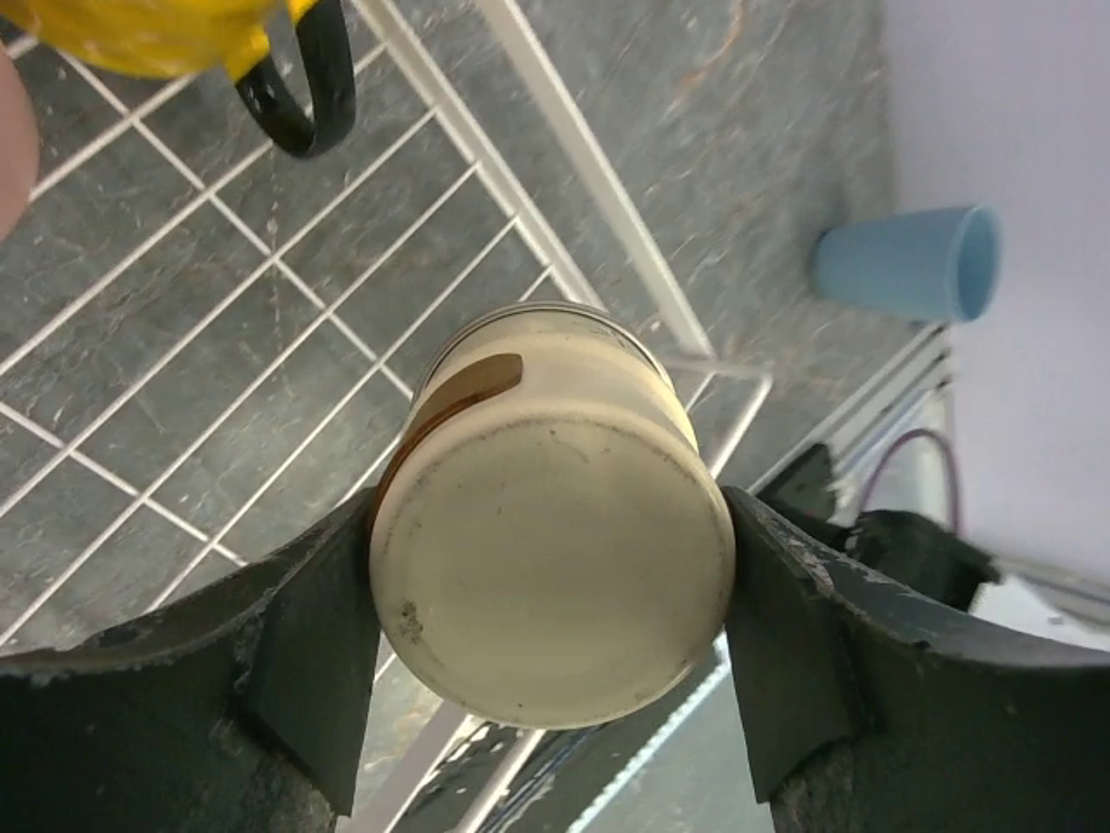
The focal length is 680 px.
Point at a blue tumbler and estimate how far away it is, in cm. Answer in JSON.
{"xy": [923, 264], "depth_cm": 42.8}
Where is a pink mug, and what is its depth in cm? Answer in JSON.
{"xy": [18, 198], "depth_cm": 17.0}
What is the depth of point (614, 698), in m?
0.123
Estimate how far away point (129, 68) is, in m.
0.184
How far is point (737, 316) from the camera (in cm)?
45.6
